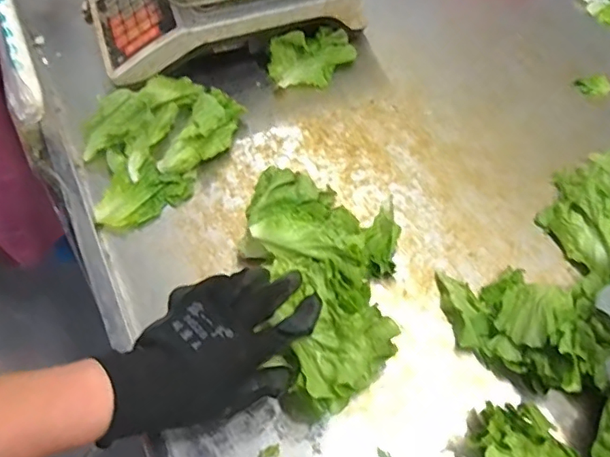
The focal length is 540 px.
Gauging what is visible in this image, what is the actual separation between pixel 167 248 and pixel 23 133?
0.717 ft

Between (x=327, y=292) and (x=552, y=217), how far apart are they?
0.265m

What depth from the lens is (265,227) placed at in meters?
0.489

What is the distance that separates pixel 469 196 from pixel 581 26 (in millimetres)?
318

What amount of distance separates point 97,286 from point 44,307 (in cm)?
82.6

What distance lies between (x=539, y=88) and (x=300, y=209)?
359mm

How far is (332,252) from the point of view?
0.467 m

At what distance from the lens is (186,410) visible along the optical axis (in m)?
0.371

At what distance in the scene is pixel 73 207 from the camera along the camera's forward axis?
0.554m

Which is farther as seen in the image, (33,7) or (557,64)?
(33,7)

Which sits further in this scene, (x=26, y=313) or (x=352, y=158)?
(x=26, y=313)

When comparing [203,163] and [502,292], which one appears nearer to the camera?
[502,292]

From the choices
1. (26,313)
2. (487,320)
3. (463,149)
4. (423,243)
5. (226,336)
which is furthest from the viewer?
(26,313)

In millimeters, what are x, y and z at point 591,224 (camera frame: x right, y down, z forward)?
(288, -4, 528)

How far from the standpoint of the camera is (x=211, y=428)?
474mm

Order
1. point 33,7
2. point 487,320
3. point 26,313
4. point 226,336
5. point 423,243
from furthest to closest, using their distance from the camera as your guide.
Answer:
1. point 26,313
2. point 33,7
3. point 423,243
4. point 487,320
5. point 226,336

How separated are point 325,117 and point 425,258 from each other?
20.7 cm

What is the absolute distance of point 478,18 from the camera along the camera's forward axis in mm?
709

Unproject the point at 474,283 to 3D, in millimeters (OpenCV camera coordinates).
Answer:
(169, 55, 528)

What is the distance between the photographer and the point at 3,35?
1.992 ft

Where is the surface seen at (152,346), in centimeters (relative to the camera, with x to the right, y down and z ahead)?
(-10.8, 8.4, 38.6)

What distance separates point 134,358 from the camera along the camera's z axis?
1.255ft

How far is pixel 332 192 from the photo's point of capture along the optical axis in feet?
1.883
